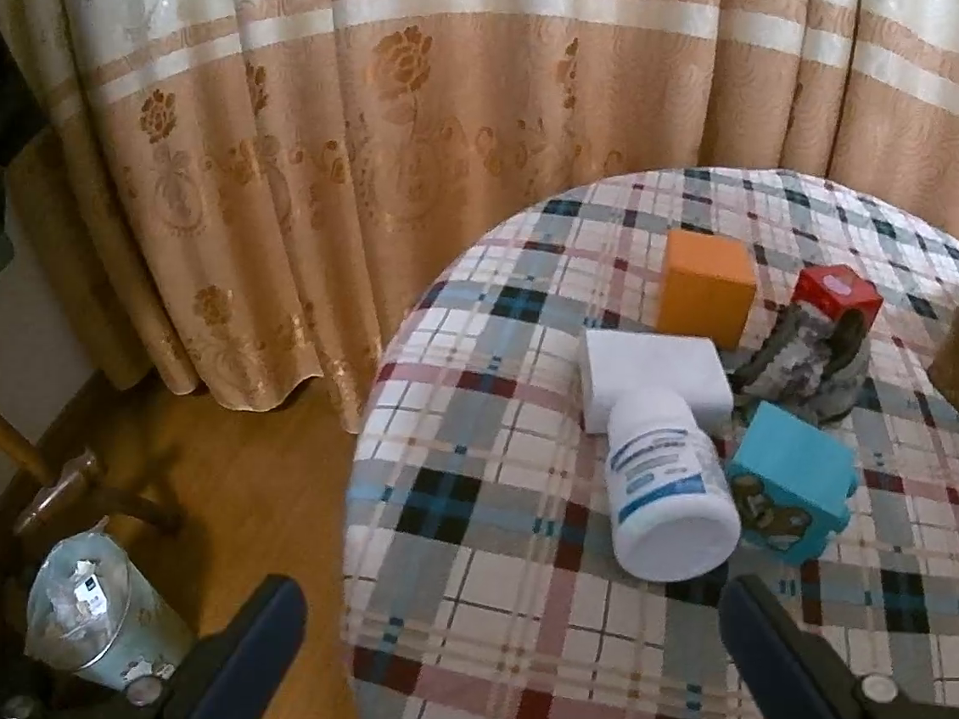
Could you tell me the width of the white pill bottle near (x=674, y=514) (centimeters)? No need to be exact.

roughly 3 centimeters

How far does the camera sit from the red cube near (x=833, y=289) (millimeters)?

I'd estimate 207 millimeters.

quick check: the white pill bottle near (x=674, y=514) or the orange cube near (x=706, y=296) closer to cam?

That would be the white pill bottle.

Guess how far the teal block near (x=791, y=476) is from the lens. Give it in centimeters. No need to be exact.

Roughly 14 centimeters from the viewpoint.

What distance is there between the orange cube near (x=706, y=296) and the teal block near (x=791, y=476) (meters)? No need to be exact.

They're about 0.10 meters apart.

